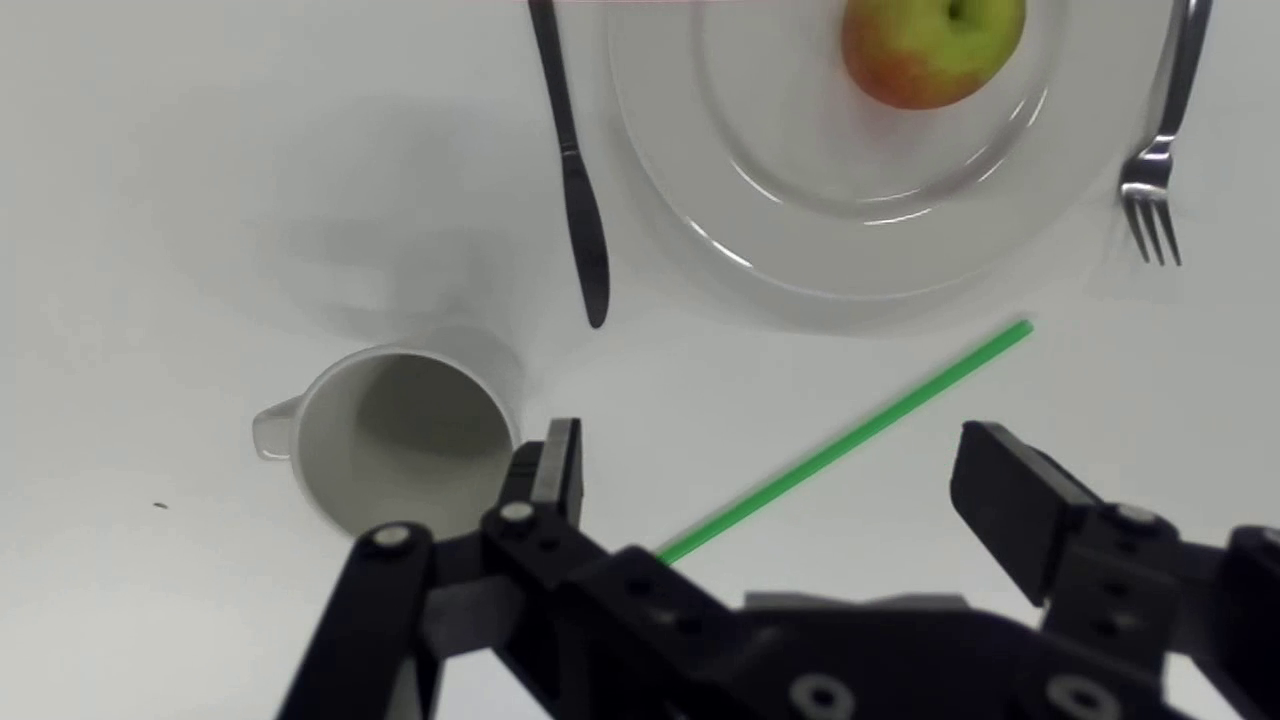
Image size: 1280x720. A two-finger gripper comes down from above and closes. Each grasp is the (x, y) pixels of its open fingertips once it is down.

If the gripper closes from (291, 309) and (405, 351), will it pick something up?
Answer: No

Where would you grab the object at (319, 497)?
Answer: [[384, 293], [409, 390]]

